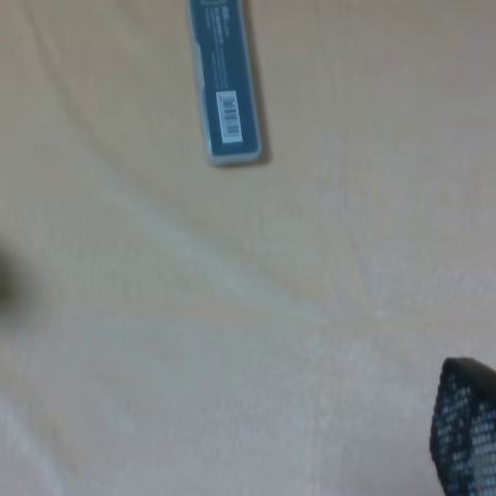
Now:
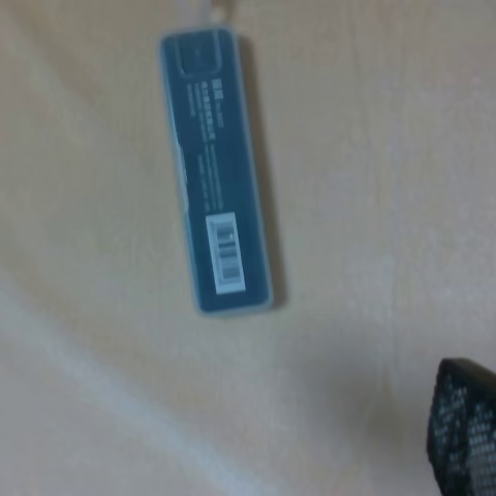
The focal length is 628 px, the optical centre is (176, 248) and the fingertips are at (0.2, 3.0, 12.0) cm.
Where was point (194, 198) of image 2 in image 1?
[208, 80]
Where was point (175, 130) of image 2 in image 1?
[194, 36]
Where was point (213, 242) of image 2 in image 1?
[220, 109]
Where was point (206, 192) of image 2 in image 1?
[216, 76]
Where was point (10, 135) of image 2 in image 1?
[84, 43]
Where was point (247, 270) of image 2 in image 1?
[244, 128]
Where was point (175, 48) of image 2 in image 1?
out of view
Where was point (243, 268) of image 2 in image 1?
[241, 127]
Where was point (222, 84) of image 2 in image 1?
[228, 9]
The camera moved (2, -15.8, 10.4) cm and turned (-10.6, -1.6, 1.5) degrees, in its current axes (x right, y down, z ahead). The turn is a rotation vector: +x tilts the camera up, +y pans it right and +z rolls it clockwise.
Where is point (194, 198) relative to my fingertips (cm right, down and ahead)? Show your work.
Same point in image 1: (208, 80)
Lens distortion: small
Without the rotation = (208, 80) rotated by (10.6, 1.6, -1.5) degrees = (222, -54)
Disparity in y = -54 - 198 = -252 px
Pixels from centre = -54 - 248 = -302 px
Depth = (focal length · move down - pixels from centre · move ahead) / disparity = (628 · (-15.8) - (-302) · 10.4) / (-252) = (-9922.4 - (-3140.8)) / (-252) = -6781.6 / (-252) = 26.9 cm
Right of the camera = (x - centre x) · depth / focal length = (194 - 176) · 26.9 / 628 = 0.8 cm
Down from the camera = (y - centre y) · depth / focal length = (198 - 248) · 26.9 / 628 = -2.1 cm
From the fingertips = (right, down, depth) - fingertips = (0.8, -2.1, 26.9) - (0.2, 3.0, 12.0) = (0.6, -5.1, 14.9) cm
Is that point where the fingertips would close? no
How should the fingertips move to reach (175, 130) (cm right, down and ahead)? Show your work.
Same point in image 1: (194, 36)
Lens distortion: small
Without the rotation = (194, 36) rotated by (10.6, 1.6, -1.5) degrees = (206, -105)
Disparity in y = -105 - 130 = -235 px
Pixels from centre = -105 - 248 = -353 px
Depth = (focal length · move down - pixels from centre · move ahead) / disparity = (628 · (-15.8) - (-353) · 10.4) / (-235) = (-9922.4 - (-3671.2)) / (-235) = -6251.2 / (-235) = 26.6 cm
Right of the camera = (x - centre x) · depth / focal length = (175 - 176) · 26.6 / 628 = 0.0 cm
Down from the camera = (y - centre y) · depth / focal length = (130 - 248) · 26.6 / 628 = -5.0 cm
From the fingertips = (right, down, depth) - fingertips = (0.0, -5.0, 26.6) - (0.2, 3.0, 12.0) = (-0.2, -8.0, 14.6) cm
Is that point where the fingertips would close? no
